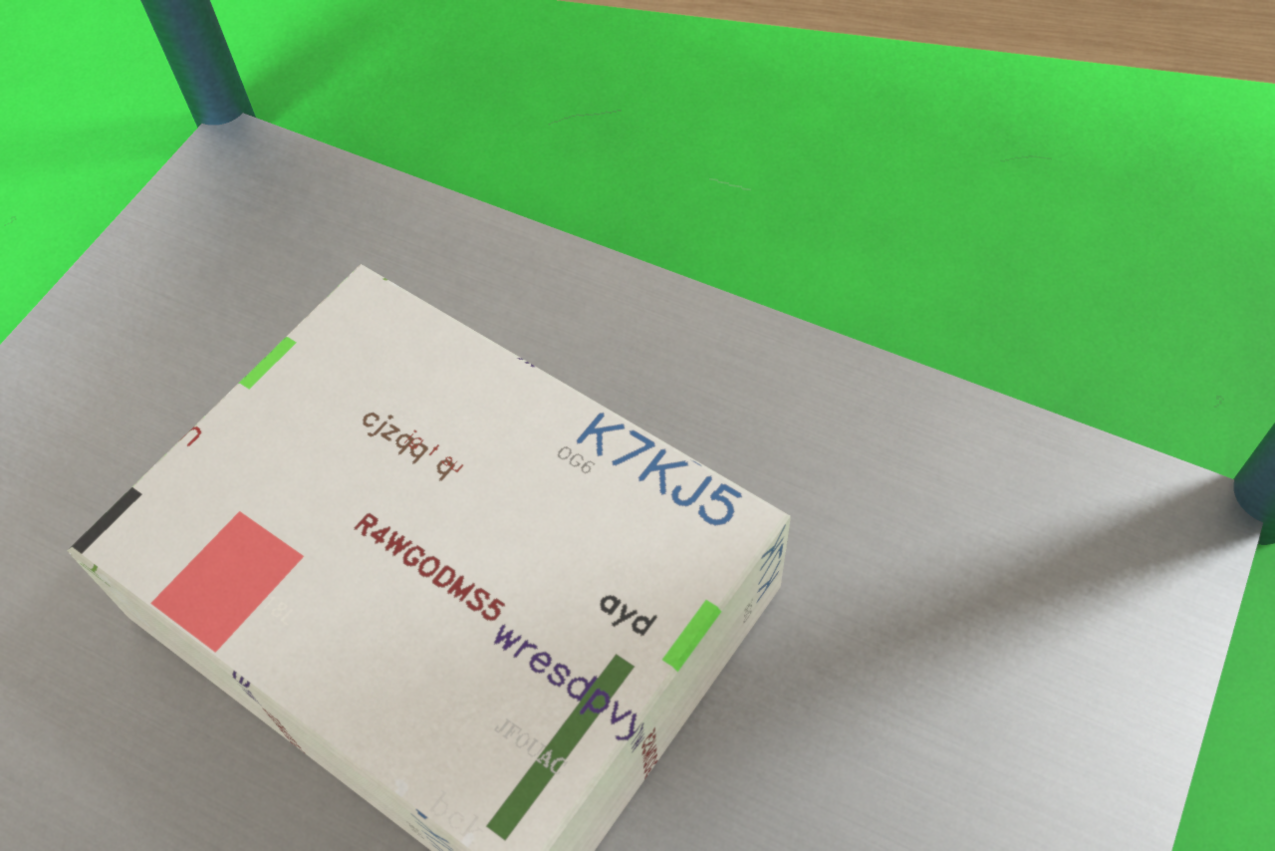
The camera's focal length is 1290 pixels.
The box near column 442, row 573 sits 7.4 in from the camera.
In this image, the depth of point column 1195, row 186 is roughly 10.5 in.
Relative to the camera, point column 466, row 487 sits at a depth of 7.7 in.
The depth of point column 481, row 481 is 7.7 in.
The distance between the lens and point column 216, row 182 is 10.5 in.
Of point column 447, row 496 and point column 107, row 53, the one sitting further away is point column 107, row 53.
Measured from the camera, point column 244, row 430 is 8.0 in away.
